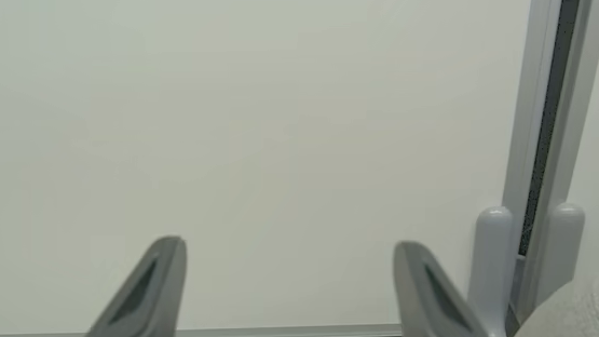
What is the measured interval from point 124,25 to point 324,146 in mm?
230

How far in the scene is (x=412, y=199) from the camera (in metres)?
0.592

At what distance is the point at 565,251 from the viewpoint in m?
0.610

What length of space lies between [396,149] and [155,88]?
25.8 centimetres

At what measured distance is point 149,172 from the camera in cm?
58.0

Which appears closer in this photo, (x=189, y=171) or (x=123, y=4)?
(x=123, y=4)

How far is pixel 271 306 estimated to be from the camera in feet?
2.124

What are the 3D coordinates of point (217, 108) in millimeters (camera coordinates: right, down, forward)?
(-85, -61, 554)

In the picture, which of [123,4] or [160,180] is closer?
[123,4]

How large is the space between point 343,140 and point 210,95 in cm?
14.5

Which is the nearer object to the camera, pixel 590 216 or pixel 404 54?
pixel 404 54

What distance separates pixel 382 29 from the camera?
524 millimetres

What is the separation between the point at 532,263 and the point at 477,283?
69 mm

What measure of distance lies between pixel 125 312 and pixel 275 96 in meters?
0.474

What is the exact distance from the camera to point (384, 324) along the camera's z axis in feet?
2.153

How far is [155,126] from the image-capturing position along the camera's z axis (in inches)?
22.11

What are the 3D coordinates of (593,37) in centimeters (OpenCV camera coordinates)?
(28.5, -12.7, 52.6)

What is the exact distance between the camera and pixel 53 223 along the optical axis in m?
0.605

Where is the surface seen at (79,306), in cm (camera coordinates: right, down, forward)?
(-27.9, 17.4, 64.9)

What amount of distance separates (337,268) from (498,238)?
189 millimetres

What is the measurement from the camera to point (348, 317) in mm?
654
